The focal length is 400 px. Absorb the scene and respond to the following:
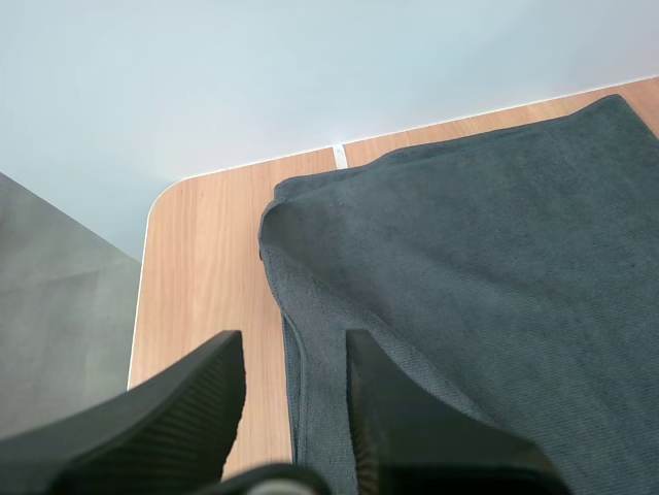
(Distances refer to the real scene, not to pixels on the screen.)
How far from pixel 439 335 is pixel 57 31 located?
0.365 metres

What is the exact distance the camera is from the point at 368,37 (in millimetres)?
328

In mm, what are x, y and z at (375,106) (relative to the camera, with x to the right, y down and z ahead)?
(39, -136, 395)

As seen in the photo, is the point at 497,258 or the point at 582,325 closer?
the point at 582,325

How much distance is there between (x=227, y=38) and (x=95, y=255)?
125.0 cm

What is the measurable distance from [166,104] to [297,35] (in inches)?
5.32

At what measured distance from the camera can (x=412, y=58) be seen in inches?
13.84

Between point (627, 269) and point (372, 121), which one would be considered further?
point (372, 121)

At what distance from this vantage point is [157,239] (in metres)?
0.417

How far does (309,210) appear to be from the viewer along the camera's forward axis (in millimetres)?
388

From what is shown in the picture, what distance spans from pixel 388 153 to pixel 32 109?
12.74 inches

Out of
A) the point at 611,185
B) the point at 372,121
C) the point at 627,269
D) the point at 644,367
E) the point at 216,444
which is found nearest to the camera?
the point at 216,444

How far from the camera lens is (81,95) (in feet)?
1.112

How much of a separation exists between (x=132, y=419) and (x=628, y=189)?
41.1 centimetres

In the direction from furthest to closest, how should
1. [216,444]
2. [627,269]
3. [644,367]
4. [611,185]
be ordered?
[611,185] → [627,269] → [644,367] → [216,444]

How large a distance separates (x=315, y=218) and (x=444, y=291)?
0.449 ft

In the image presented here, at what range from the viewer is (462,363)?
11.91 inches

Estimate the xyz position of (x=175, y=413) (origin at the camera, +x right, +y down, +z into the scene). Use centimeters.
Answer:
(-3.0, 3.2, 7.5)

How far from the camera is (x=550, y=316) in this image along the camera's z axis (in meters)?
0.307

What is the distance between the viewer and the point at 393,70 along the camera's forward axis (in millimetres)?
360

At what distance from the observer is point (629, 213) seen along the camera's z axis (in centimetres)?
33.6

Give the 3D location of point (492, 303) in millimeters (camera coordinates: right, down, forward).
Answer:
(125, 47, 319)

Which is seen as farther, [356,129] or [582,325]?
[356,129]
